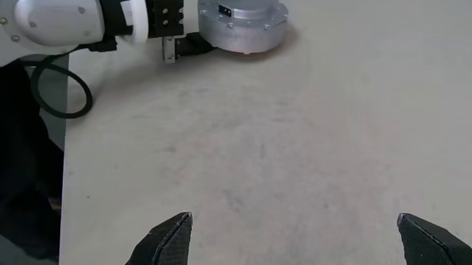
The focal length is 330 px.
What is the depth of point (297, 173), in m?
0.242
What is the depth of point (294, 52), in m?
0.357
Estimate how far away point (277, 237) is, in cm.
21.0
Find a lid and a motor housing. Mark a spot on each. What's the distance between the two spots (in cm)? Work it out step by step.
Lid: pixel (244, 7), depth ~ 31.7 cm
Motor housing: pixel (247, 36), depth ~ 32.2 cm
Gap across the image ~ 2.7 cm
Depth gap = 32.2 - 31.7 = 0.5 cm
Distance = sqrt(gap across the image**2 + depth gap**2) = sqrt(2.7**2 + 0.5**2) = 2.7 cm
